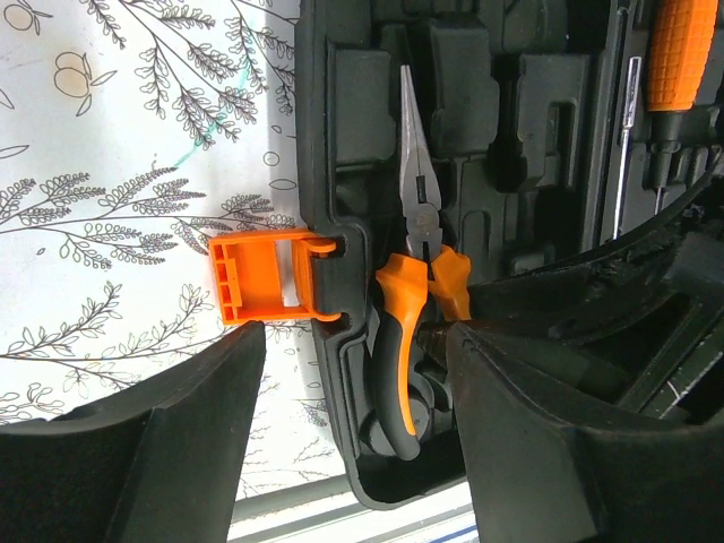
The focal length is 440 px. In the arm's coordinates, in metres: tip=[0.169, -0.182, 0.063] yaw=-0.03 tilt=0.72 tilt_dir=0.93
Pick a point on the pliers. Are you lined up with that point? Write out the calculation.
Pliers: pixel (431, 268)
Going straight down, the gripper lands at: (326, 308)
Gap right in the picture ≈ 0.047 m
Gap up in the picture ≈ 0.010 m
Picture right, in the arm's axes = (cos(yaw), sin(yaw)) = (cos(-0.03), sin(-0.03)) = (1.000, -0.030)
Picture up, in the arm's axes = (-sin(yaw), cos(yaw)) = (0.030, 1.000)
Move = gap right × picture right + gap up × picture up = 0.047 × (1.000, -0.030) + 0.010 × (0.030, 1.000) = (0.047, 0.009) m
Goal = tip + move = (0.169, -0.182) + (0.047, 0.009) = (0.216, -0.173) m
Length of the move = √(0.047² + 0.009²) = 0.048 m
Lined up (within 0.02 m)? 0.048 ≥ 0.02, so no
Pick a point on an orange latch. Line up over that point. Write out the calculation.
Orange latch: pixel (244, 259)
Going straight down, the gripper lands at: (326, 308)
Gap right in the picture ≈ -0.024 m
Gap up in the picture ≈ 0.016 m
Picture right, in the arm's axes = (cos(yaw), sin(yaw)) = (cos(-0.03), sin(-0.03)) = (1.000, -0.030)
Picture up, in the arm's axes = (-sin(yaw), cos(yaw)) = (0.030, 1.000)
Move = gap right × picture right + gap up × picture up = -0.024 × (1.000, -0.030) + 0.016 × (0.030, 1.000) = (-0.024, 0.017) m
Goal = tip + move = (0.169, -0.182) + (-0.024, 0.017) = (0.145, -0.165) m
Length of the move = √((-0.024)² + 0.017²) = 0.029 m
Lined up before moving (within 0.02 m)? 0.029 ≥ 0.02, so no
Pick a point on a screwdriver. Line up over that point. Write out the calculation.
Screwdriver: pixel (684, 22)
Going straight down, the gripper lands at: (326, 308)
Gap right in the picture ≈ 0.194 m
Gap up in the picture ≈ 0.119 m
Picture right, in the arm's axes = (cos(yaw), sin(yaw)) = (cos(-0.03), sin(-0.03)) = (1.000, -0.030)
Picture up, in the arm's axes = (-sin(yaw), cos(yaw)) = (0.030, 1.000)
Move = gap right × picture right + gap up × picture up = 0.194 × (1.000, -0.030) + 0.119 × (0.030, 1.000) = (0.198, 0.113) m
Goal = tip + move = (0.169, -0.182) + (0.198, 0.113) = (0.367, -0.069) m
Length of the move = √(0.198² + 0.113²) = 0.228 m
Lined up before moving (within 0.02 m)? 0.228 ≥ 0.02, so no
